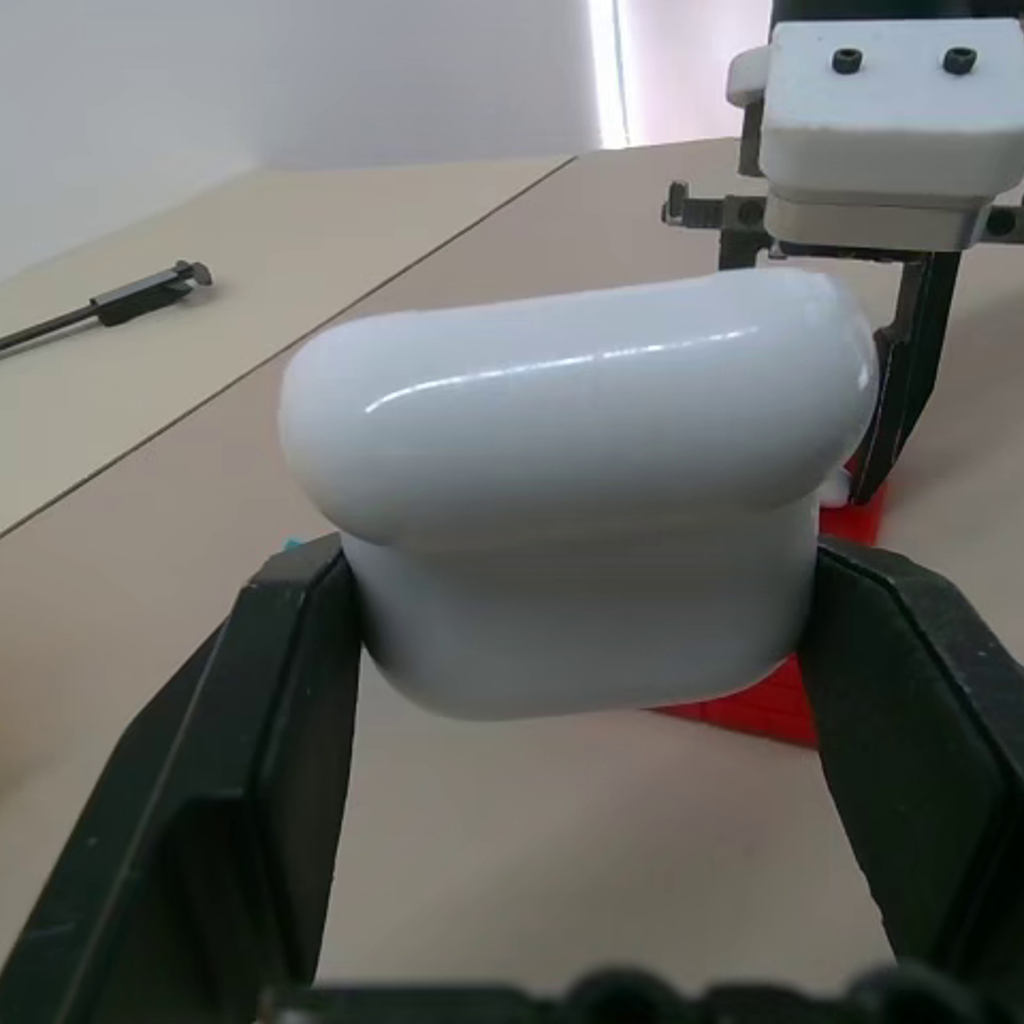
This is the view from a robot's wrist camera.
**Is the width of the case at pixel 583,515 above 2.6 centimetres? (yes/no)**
Yes

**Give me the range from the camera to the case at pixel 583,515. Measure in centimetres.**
Approx. 7.1 centimetres

